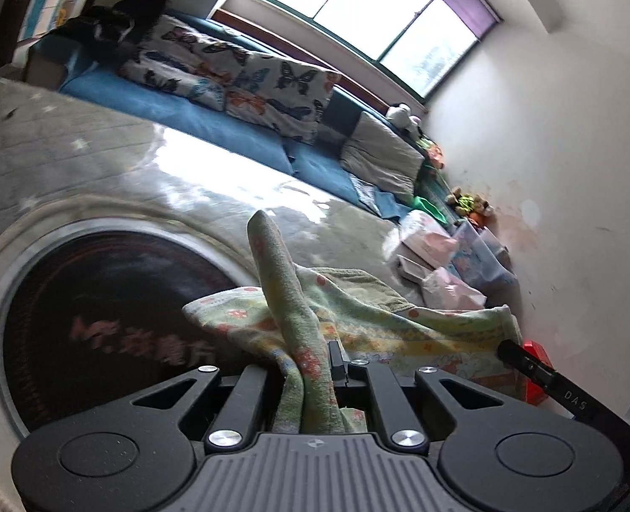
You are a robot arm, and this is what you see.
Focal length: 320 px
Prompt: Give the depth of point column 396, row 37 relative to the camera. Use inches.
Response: ~89.8 in

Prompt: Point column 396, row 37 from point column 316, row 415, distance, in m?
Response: ~3.095 m

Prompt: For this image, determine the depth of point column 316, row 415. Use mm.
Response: ~93 mm

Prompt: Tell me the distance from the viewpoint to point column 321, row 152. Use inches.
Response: ~73.0 in

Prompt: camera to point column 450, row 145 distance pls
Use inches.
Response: ~94.8 in

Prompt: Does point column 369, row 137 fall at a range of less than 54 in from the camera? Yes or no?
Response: no

